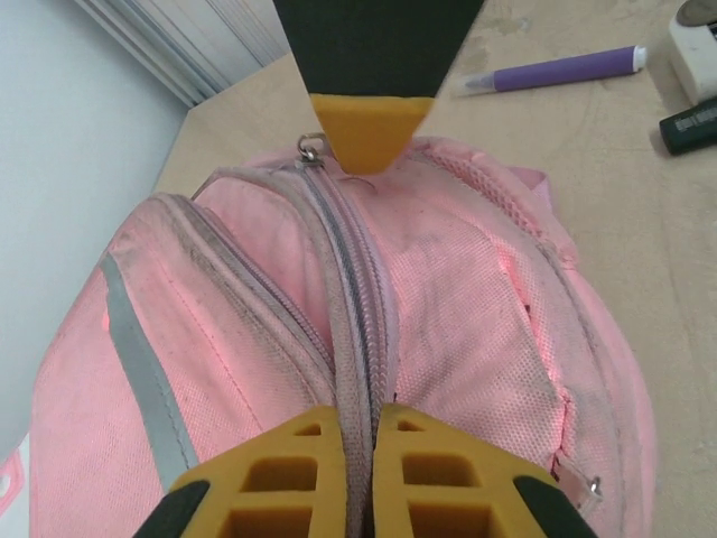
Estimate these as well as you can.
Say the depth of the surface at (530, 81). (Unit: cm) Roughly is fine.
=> about 32 cm
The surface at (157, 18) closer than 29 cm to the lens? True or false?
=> false
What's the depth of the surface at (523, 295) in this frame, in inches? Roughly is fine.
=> about 4 in
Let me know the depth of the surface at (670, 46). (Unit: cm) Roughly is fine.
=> about 26 cm
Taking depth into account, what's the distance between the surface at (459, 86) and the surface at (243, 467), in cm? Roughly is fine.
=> about 36 cm
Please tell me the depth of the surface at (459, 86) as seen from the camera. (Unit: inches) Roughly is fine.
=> about 14 in
